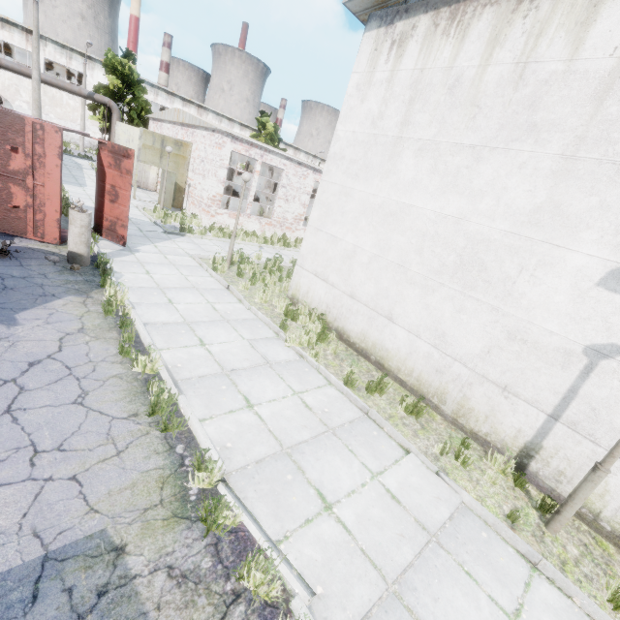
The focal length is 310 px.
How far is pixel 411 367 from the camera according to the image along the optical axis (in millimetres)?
7242

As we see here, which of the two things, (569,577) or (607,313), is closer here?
(569,577)

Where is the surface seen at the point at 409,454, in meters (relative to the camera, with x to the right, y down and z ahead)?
(1.67, 2.44, 5.21)

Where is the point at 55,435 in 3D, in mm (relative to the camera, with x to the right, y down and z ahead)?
(-3091, 1525, 3768)

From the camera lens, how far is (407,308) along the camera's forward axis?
7273 mm

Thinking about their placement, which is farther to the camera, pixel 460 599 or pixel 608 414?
pixel 608 414

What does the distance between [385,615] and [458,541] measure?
158 cm

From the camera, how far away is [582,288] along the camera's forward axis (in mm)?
5016

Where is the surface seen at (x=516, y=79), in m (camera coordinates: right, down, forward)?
(3.73, -4.15, 5.59)

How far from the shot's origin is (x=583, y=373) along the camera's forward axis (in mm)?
5035

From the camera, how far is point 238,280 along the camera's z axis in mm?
10938

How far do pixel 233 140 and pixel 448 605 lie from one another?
18788 mm

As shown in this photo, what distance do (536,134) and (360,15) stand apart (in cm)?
583

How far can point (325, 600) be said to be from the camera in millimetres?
3055

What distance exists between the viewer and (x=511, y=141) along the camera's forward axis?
5.67 m

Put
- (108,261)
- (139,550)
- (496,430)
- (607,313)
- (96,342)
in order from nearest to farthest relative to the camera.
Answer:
(139,550), (607,313), (96,342), (496,430), (108,261)

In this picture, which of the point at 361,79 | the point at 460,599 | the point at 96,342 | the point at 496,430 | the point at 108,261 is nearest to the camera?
the point at 460,599

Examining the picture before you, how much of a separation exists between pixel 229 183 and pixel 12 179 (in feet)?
65.1

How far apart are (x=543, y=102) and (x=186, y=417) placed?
25.6 ft

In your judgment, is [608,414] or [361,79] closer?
[608,414]

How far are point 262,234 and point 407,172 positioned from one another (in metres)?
13.4

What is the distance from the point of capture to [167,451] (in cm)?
401

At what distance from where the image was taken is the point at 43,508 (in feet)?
10.0
